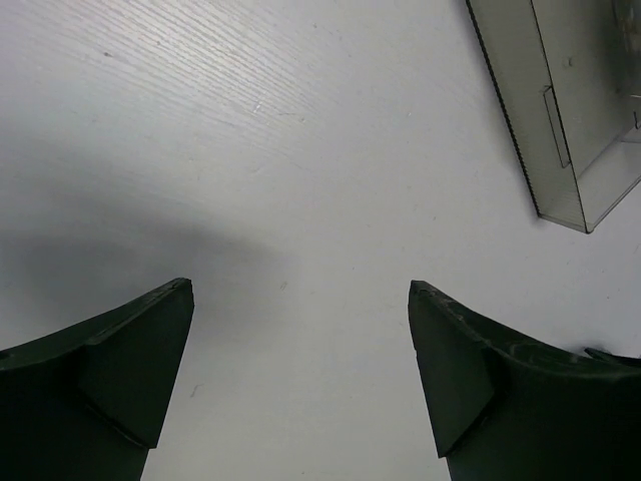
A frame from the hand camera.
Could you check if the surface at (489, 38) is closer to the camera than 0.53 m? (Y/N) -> Y
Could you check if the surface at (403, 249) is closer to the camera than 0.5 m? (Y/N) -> Y
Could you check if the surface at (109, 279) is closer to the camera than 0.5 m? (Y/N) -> Y
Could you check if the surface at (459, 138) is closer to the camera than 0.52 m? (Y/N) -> Y
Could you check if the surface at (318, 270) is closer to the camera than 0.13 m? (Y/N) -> N
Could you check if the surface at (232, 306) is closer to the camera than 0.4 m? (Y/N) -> Y
